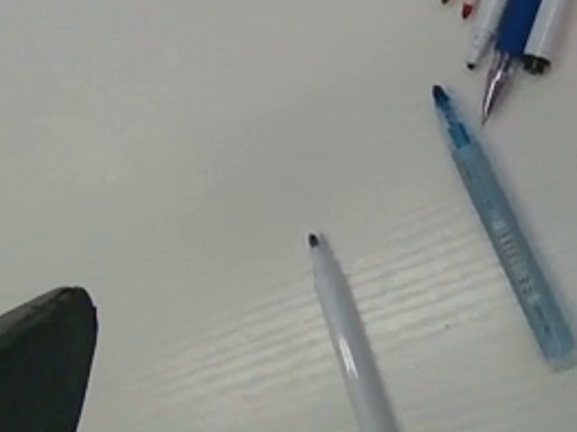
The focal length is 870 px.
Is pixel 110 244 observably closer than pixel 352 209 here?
No

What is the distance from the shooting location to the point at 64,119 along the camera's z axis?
384mm

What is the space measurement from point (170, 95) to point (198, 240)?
62 mm

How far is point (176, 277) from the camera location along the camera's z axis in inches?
13.79

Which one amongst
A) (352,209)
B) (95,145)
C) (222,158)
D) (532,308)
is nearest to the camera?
(532,308)

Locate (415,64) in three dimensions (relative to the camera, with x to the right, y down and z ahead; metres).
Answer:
(0.047, -0.055, 0.314)

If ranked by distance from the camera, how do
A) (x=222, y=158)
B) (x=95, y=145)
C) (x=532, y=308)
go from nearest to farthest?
(x=532, y=308), (x=222, y=158), (x=95, y=145)

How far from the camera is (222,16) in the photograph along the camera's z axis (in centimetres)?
35.4

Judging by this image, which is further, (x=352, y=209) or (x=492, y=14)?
(x=352, y=209)

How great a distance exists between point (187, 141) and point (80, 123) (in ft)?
0.183

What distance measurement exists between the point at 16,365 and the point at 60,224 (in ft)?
0.862

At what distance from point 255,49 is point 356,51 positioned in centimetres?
4.4

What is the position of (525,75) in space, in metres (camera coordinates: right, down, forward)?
(0.083, -0.049, 0.295)

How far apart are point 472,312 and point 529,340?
0.85 inches

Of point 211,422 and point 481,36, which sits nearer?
point 481,36

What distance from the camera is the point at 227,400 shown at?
334 mm

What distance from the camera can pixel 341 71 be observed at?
327mm

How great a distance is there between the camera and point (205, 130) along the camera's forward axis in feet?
1.153

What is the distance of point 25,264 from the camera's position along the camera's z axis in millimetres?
385

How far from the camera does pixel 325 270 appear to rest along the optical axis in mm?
321

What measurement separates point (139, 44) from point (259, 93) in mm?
63

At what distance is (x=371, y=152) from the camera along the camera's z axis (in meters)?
0.318

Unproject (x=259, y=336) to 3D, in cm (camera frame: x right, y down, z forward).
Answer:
(-1.0, 4.5, 33.1)
